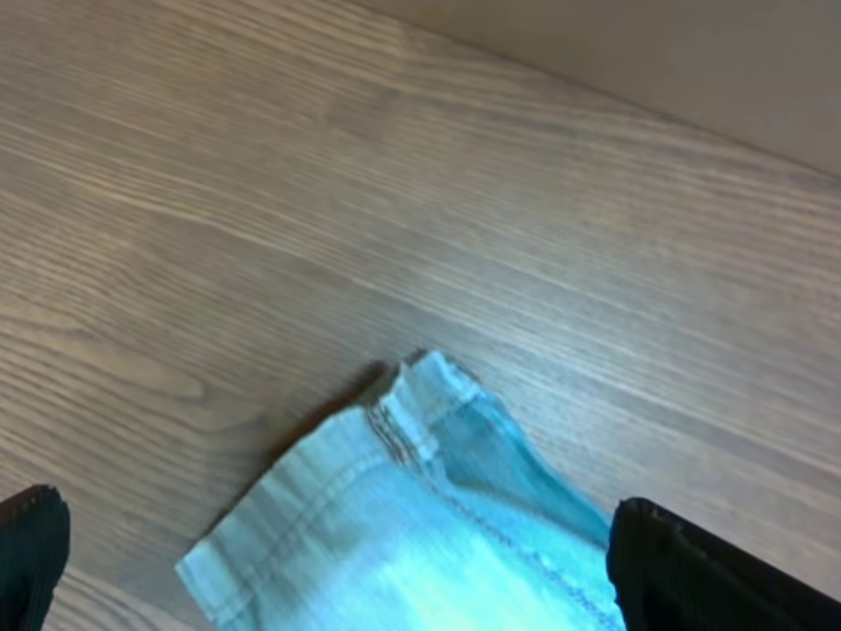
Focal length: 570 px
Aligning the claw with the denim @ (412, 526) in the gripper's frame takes 3.8 cm right and 16.2 cm down.
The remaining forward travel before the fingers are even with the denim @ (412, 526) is 15.3 cm.
